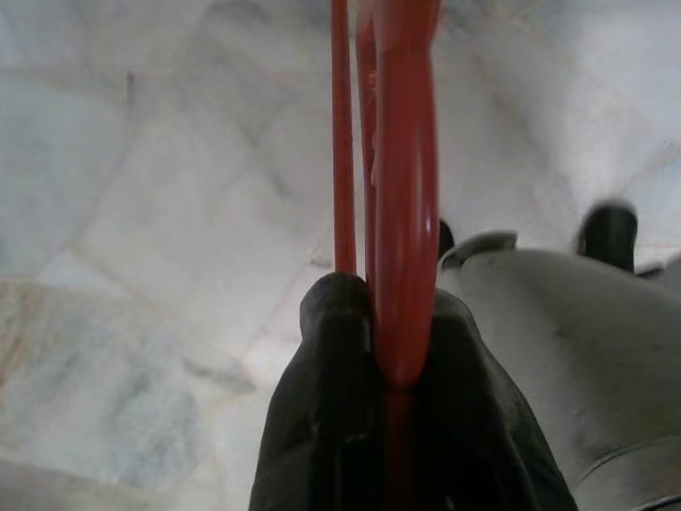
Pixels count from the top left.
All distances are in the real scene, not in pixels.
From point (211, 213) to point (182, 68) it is 21 centimetres.
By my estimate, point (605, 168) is 60 centimetres from the camera.
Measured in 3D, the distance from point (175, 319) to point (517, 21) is 66 centimetres.
